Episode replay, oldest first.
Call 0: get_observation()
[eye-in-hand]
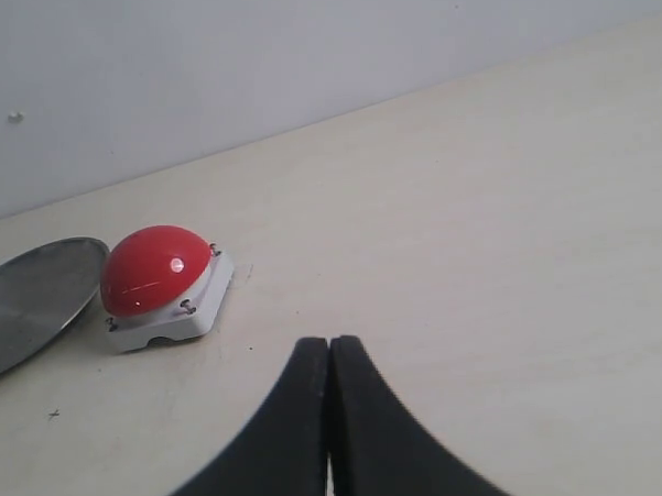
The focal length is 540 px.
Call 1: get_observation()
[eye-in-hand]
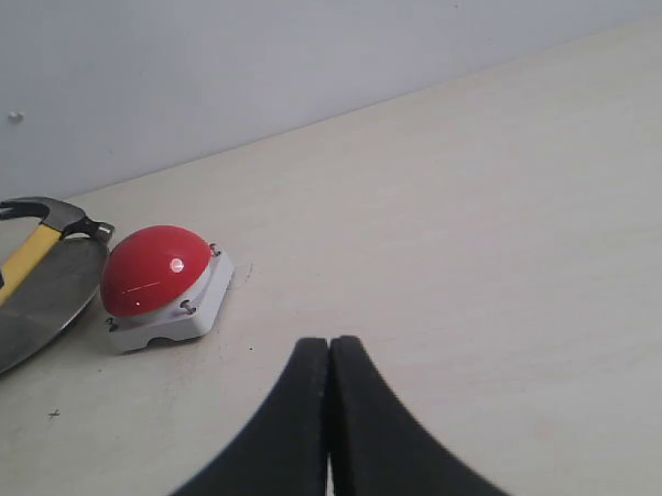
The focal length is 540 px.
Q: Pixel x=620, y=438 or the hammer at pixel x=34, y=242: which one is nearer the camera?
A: Pixel x=620, y=438
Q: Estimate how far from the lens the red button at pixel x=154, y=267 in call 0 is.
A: 0.418 m
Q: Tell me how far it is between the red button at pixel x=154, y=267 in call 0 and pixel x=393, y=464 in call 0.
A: 0.375 m
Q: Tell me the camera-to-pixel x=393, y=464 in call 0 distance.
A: 0.072 m
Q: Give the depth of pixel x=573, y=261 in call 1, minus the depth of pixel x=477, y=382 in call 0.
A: 0.049 m
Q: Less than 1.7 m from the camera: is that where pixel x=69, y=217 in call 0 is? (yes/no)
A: Yes
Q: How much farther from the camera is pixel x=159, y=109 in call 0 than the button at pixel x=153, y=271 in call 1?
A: 0.269 m
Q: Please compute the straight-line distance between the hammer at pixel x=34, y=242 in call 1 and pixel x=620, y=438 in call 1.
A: 0.471 m
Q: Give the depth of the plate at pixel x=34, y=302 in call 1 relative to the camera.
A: 0.564 m
